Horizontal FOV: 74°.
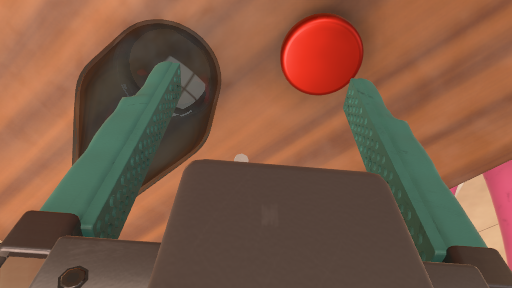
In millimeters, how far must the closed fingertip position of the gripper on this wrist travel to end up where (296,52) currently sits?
62

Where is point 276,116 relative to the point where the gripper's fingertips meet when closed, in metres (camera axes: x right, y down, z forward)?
(0.013, 0.006, 0.110)

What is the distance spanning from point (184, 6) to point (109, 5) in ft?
0.167

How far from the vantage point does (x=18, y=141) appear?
0.296 m

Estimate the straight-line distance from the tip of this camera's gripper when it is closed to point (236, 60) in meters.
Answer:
0.091

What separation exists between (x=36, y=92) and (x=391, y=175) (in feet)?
0.899

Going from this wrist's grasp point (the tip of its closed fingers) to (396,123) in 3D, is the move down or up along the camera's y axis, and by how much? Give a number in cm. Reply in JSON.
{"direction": "down", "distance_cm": 2.1}

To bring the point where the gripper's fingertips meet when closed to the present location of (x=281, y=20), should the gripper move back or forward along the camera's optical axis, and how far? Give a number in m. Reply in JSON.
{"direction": "forward", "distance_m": 0.066}

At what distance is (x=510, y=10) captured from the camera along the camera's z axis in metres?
0.225

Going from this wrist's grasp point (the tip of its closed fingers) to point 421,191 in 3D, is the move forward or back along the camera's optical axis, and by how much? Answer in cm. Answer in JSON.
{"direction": "back", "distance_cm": 6.9}

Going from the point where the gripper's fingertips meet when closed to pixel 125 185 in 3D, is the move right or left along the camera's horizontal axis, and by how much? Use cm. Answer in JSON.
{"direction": "left", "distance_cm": 4.2}

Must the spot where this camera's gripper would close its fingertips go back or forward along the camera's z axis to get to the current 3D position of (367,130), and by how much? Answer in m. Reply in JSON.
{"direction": "back", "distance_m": 0.033}

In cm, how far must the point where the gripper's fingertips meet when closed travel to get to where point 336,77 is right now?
7.9

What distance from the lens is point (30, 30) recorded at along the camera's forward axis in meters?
0.240

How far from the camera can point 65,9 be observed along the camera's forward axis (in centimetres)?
23.1

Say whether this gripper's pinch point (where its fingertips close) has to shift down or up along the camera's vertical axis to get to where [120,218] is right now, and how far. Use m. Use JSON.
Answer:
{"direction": "down", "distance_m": 0.049}

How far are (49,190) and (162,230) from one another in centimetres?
11.6

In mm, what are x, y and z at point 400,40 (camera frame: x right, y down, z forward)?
(102, -73, 238)

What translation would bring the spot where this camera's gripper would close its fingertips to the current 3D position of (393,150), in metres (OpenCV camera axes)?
(0.042, 0.031, -0.051)

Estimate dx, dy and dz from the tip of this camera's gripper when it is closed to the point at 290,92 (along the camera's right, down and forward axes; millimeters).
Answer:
(23, -12, 97)
